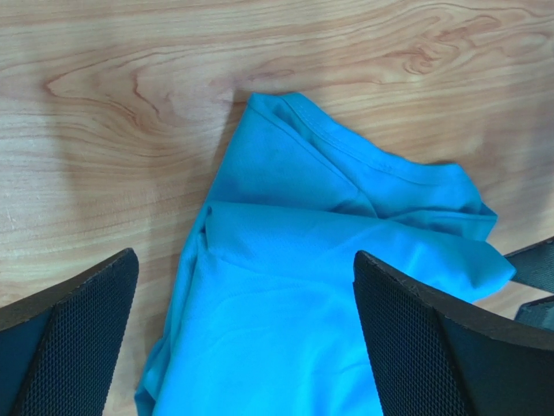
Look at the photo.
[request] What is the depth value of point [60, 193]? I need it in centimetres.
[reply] 18.3 centimetres
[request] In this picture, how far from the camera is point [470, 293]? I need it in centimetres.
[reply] 25.2 centimetres
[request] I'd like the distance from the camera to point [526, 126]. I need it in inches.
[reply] 12.5 inches
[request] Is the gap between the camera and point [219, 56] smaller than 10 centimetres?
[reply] No
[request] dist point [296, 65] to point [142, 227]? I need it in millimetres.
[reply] 128 millimetres
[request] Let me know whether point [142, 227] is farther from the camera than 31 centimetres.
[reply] No
